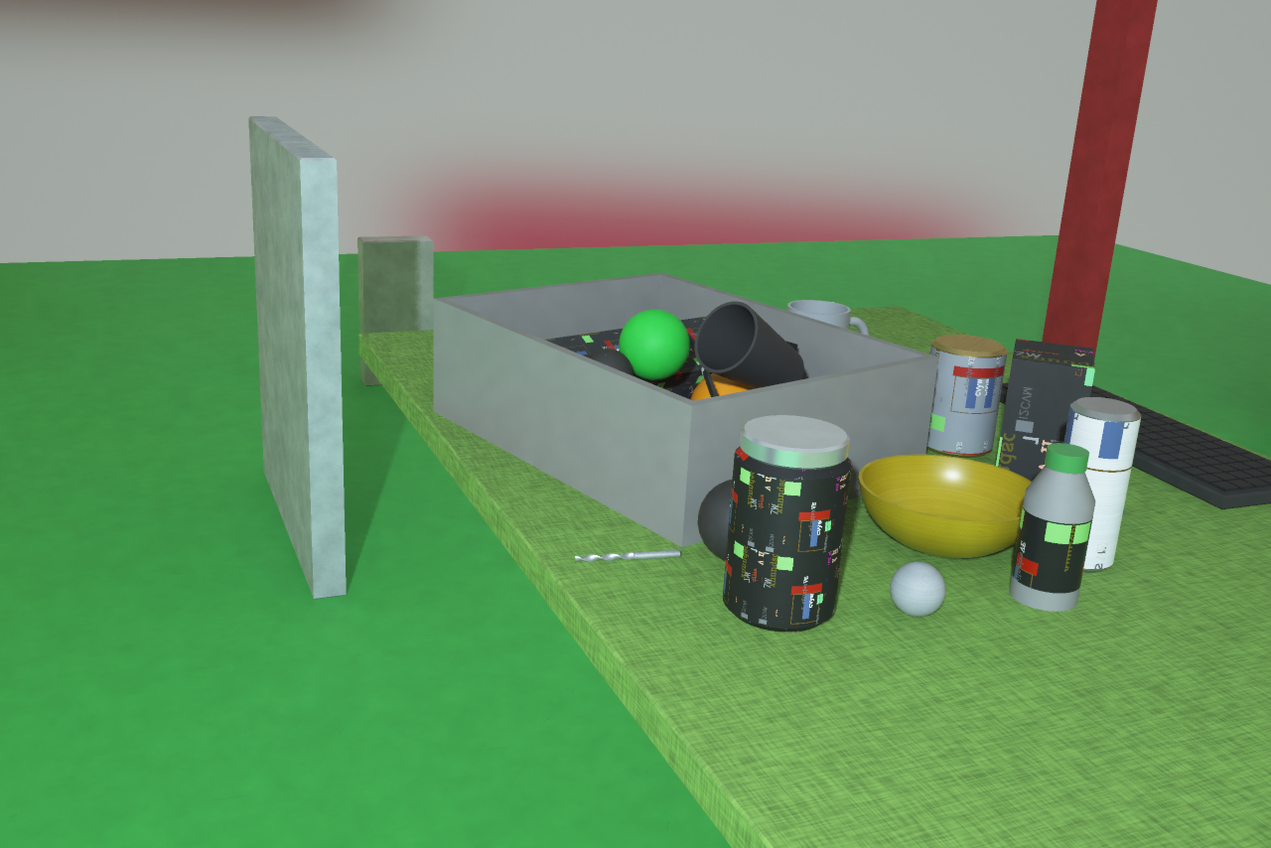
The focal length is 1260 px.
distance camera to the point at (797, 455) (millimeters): 846
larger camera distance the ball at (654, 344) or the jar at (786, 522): ball
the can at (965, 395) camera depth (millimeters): 1239
